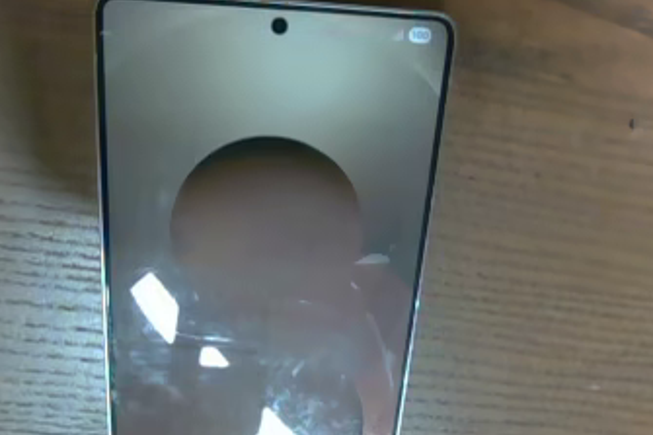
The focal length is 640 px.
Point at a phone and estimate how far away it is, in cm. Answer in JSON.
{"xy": [273, 98], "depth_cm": 13.9}
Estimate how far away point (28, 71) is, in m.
0.142
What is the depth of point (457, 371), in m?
0.181
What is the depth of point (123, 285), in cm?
15.1
